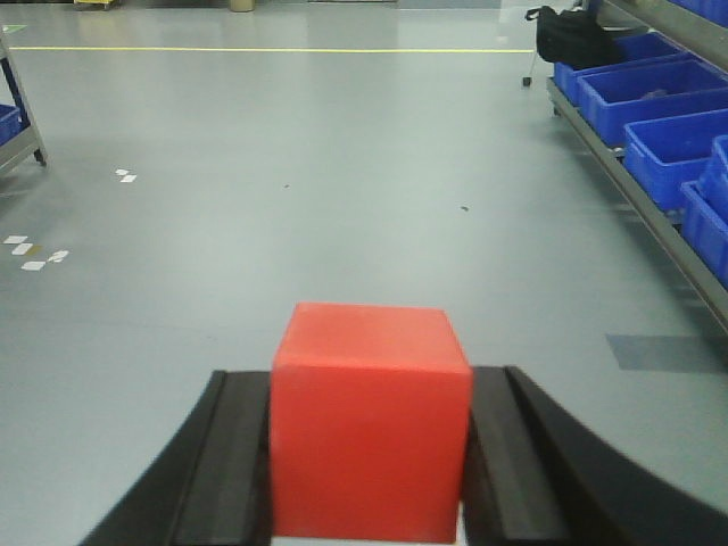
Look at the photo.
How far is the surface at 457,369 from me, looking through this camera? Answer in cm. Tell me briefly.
It's about 10 centimeters away.
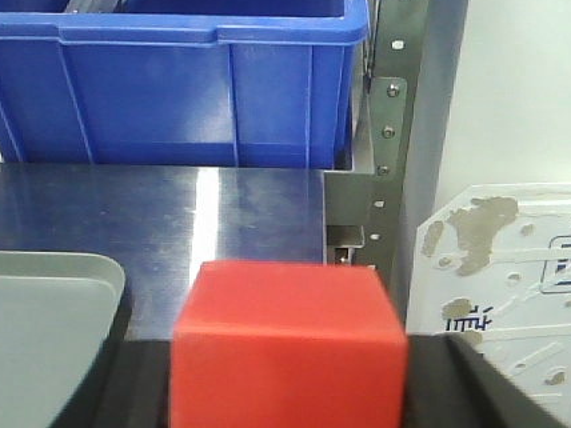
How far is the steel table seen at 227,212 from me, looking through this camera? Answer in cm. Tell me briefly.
It's about 54 centimeters away.
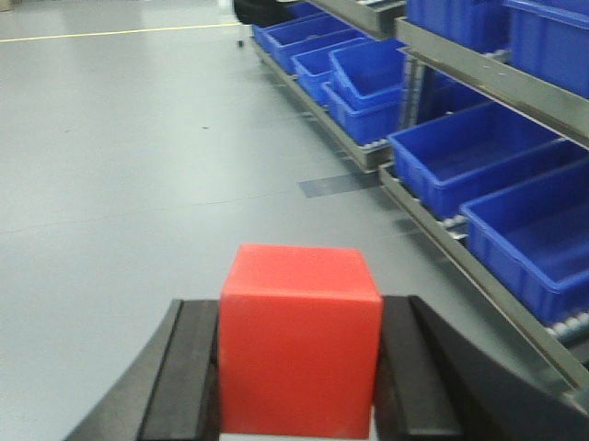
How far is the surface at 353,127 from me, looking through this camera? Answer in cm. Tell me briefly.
It's about 181 centimeters away.
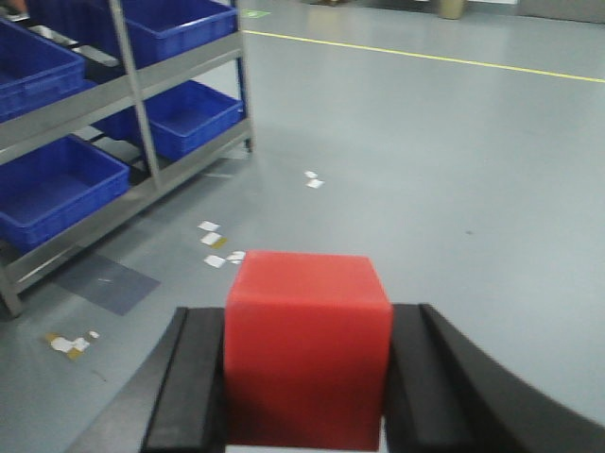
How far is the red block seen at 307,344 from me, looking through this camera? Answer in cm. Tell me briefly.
It's about 10 centimeters away.
